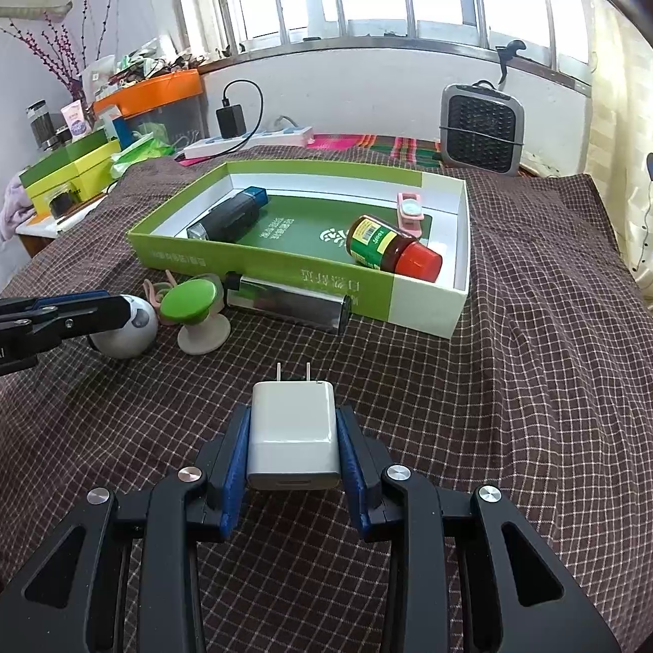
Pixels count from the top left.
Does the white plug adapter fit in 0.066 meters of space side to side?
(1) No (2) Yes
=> 2
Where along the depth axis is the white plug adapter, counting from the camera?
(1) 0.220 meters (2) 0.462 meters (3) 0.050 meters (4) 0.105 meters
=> 4
